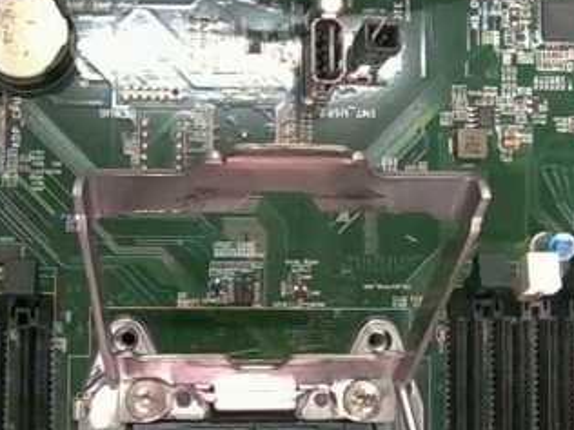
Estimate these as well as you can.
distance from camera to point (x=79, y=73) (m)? About 0.16 metres
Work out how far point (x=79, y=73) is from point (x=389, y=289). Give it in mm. About 85 millimetres
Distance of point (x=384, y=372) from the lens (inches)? About 6 inches
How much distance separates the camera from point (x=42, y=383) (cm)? About 15 centimetres
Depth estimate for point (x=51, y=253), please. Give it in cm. About 16 centimetres
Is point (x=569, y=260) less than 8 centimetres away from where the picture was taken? No
